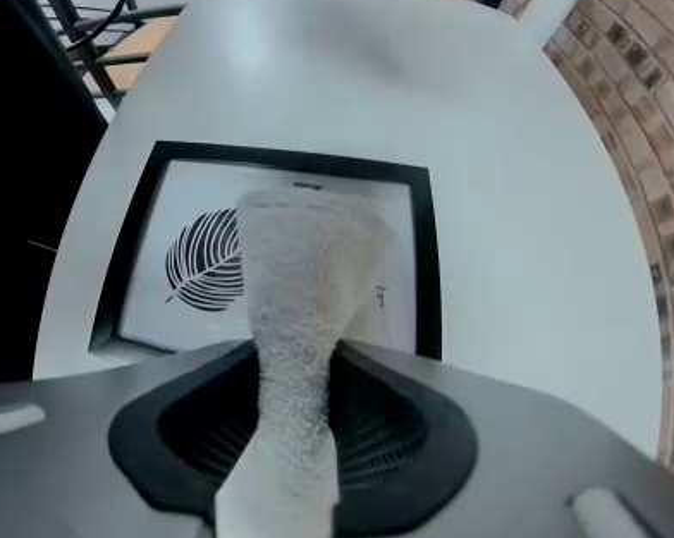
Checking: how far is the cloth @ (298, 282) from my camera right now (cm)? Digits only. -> 10.7
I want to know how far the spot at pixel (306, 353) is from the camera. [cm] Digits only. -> 10.5
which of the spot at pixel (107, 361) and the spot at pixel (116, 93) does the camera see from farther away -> spot at pixel (116, 93)
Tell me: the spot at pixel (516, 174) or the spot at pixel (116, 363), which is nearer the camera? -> spot at pixel (116, 363)
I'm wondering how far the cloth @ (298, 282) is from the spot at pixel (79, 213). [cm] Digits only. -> 17.4
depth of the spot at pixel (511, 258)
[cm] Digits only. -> 17.5
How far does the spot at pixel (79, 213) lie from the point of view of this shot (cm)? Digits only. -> 13.0
